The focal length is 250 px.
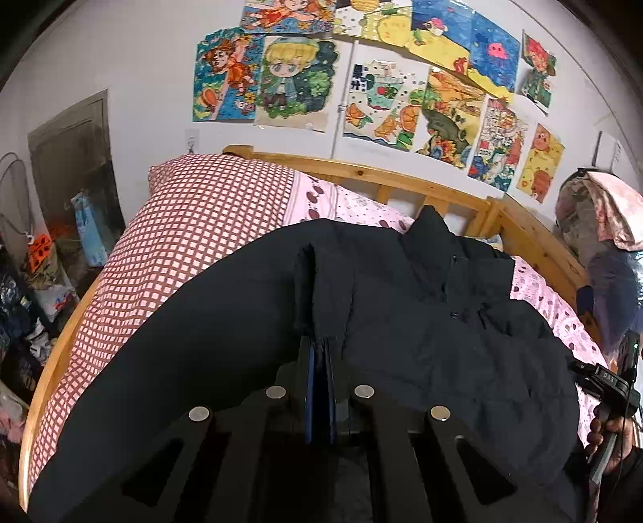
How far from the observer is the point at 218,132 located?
79.2 cm

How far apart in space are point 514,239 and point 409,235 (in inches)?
30.35

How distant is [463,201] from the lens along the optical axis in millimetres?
859

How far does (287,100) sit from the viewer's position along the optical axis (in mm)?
714

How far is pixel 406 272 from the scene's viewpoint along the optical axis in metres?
0.31

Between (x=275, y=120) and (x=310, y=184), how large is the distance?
2.013 ft

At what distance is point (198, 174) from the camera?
0.29 meters

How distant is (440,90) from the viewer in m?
0.63

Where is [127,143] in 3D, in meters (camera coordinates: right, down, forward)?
(-0.903, -0.641, 0.783)

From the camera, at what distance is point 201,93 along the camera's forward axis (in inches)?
26.70

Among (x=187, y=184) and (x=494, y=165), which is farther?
(x=494, y=165)

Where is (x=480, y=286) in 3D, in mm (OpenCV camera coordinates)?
(271, 15, 349)

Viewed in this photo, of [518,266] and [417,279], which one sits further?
[518,266]

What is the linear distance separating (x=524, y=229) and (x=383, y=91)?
0.74m

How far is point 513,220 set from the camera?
0.76m

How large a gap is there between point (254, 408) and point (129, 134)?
4.299ft

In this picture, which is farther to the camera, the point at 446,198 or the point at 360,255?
the point at 446,198

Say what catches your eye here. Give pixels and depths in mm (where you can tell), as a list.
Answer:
- wooden bed rail (402, 177): 828 mm
- black jacket (422, 322)
- red-and-white checked pillow (193, 225): 253 mm
